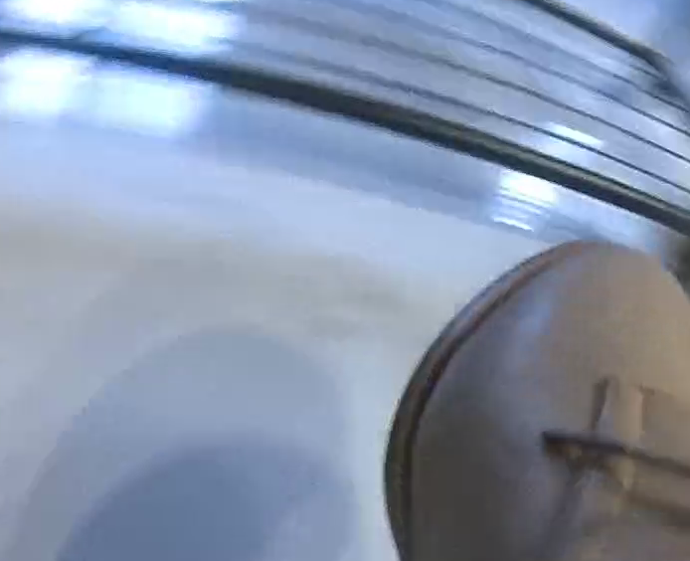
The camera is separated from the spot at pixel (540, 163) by 403 mm.
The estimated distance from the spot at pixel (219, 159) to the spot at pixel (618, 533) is 323 mm.
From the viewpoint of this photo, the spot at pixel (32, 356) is 260 mm away.
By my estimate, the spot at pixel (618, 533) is 86 mm from the camera.
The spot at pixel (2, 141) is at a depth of 332 mm.
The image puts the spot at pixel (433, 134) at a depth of 388 mm.
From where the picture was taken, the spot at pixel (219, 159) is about 377 mm away.
